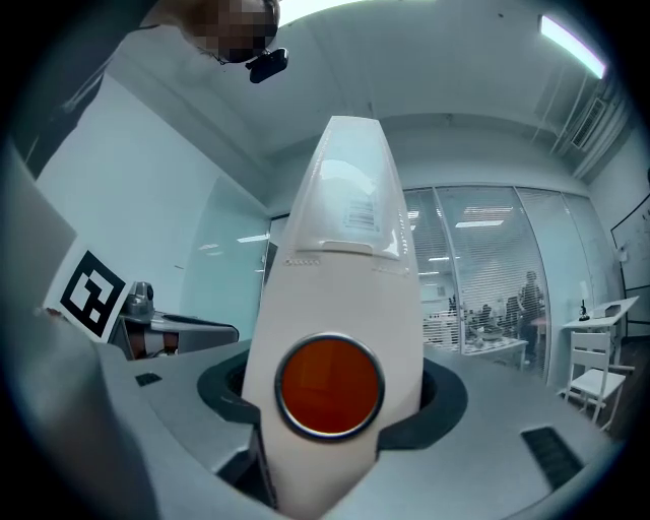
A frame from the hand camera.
Please report the distance between the lens and the spot at (300, 129). In centimetres, please. -> The camera is 171 centimetres from the spot at (300, 129).
Please report the distance between the lens and the spot at (341, 341). In centimetres, please. -> The camera is 5 centimetres from the spot at (341, 341).
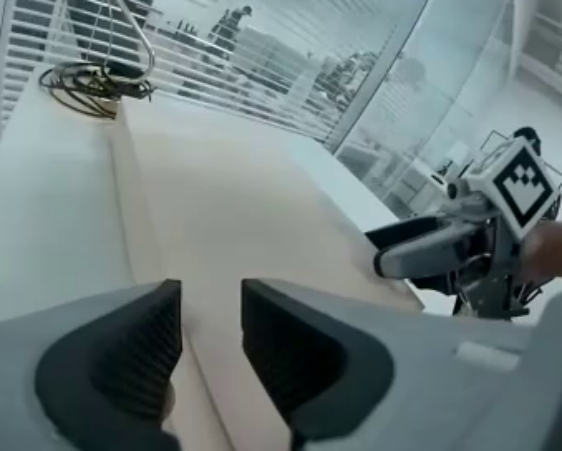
Please report the distance between the lens and the spot at (410, 15). In centimetres, please. -> The camera is 68 centimetres from the spot at (410, 15).
Please report the distance between the lens and the spot at (373, 37). In centimetres, please. -> The camera is 67 centimetres from the spot at (373, 37).
